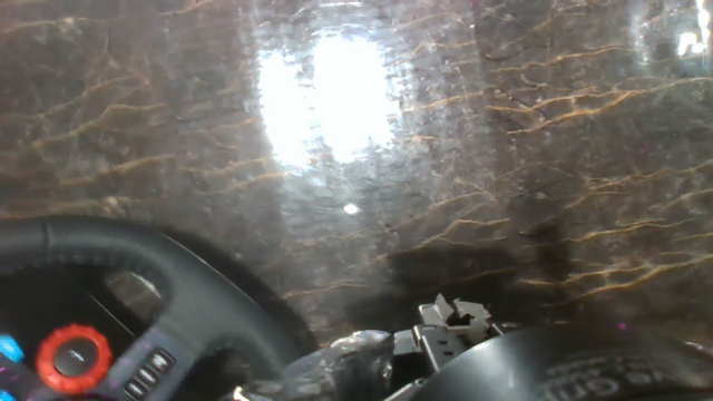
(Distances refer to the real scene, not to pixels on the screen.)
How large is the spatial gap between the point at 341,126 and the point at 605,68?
219 mm

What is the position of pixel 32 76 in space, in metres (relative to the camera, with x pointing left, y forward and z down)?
(0.270, 0.412, -0.104)

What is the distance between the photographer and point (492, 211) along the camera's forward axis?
0.419m

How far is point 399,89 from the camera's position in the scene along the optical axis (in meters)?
0.413

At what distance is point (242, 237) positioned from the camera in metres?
0.422

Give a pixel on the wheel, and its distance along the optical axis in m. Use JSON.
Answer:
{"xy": [167, 277], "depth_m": 0.322}

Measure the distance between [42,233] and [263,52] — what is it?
8.29 inches

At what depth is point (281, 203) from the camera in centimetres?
42.0

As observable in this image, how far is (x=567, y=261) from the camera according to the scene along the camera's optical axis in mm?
421

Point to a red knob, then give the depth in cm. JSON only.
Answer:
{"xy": [74, 357], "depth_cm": 28.2}

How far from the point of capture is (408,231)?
0.421 metres

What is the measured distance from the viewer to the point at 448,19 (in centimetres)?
40.9

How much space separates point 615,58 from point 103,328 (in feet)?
1.471

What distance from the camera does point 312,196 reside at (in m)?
0.419

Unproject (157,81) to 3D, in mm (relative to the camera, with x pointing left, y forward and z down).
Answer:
(168, 412, -99)

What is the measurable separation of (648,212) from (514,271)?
12.0cm
